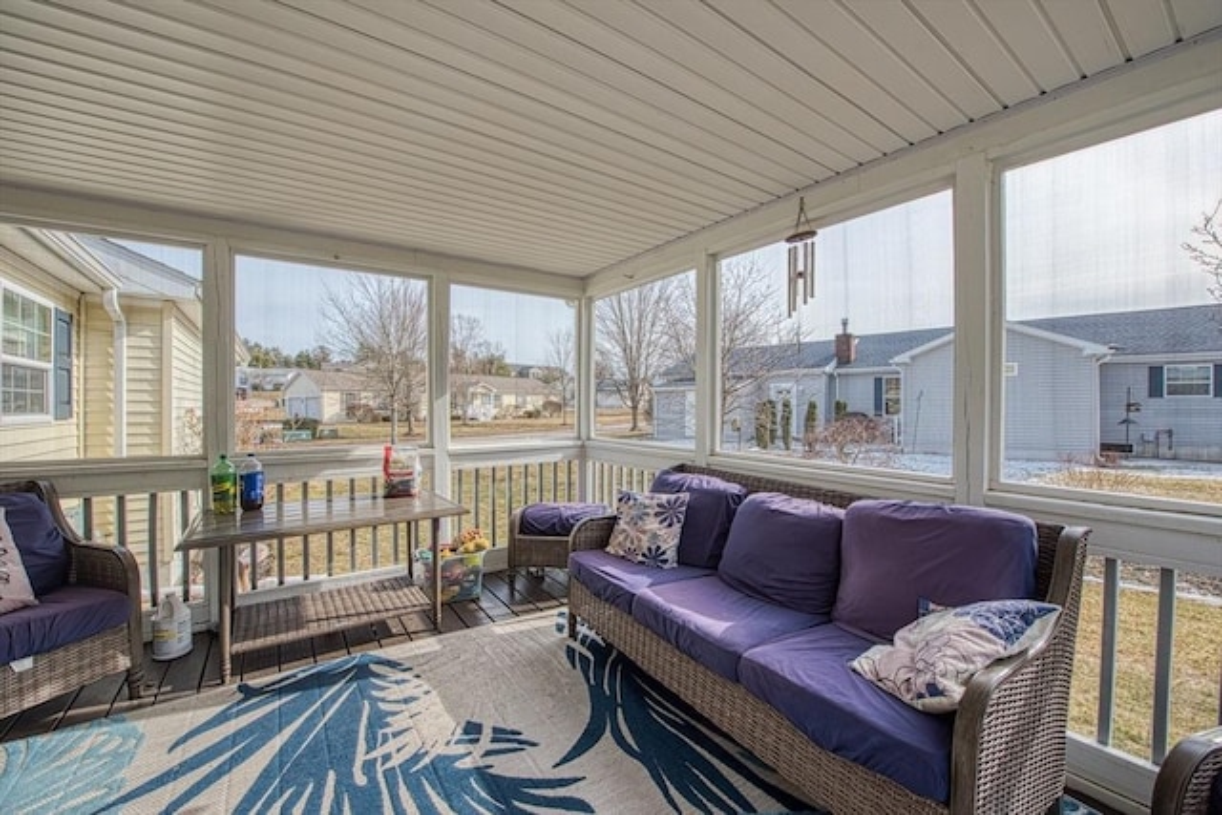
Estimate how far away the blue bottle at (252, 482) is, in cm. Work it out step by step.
Edge pixels: (249, 452), (254, 511)
True size ~ 34.8 cm
Size in the image = sqrt((254 - 249)**2 + (511 - 452)**2) = 59 px
Focal length ~ 550 px
Distance from the camera = focal length * true size / size in the image = 550 * 34.8 / 59 = 324.4 cm
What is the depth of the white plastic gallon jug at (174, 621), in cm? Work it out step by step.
Edge pixels: (171, 591), (172, 660)
True size ~ 38.3 cm
Size in the image = sqrt((172 - 171)**2 + (660 - 591)**2) = 69 px
Distance from the camera = focal length * true size / size in the image = 550 * 38.3 / 69 = 305.3 cm
